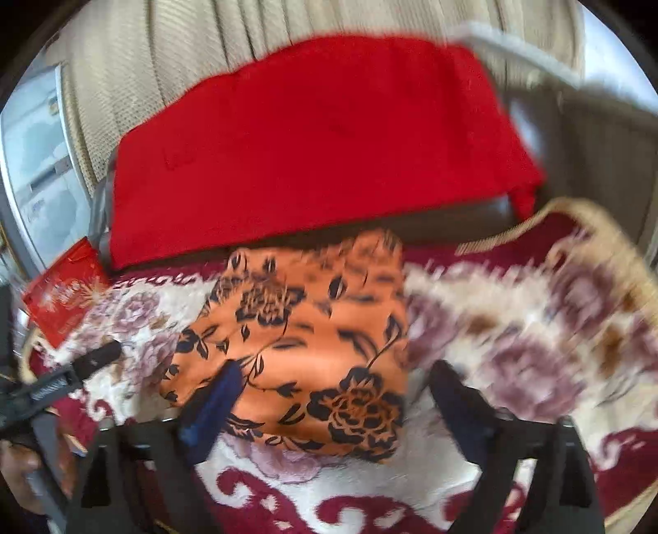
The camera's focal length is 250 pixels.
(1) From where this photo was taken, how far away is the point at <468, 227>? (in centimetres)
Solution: 38.9 cm
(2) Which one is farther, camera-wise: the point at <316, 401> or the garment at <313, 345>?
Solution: the garment at <313, 345>
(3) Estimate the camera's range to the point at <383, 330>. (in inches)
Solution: 9.3 in
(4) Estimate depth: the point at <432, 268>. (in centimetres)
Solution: 39.6 cm
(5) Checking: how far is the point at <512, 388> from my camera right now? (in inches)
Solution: 8.5 in
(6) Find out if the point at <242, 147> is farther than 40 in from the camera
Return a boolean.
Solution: false
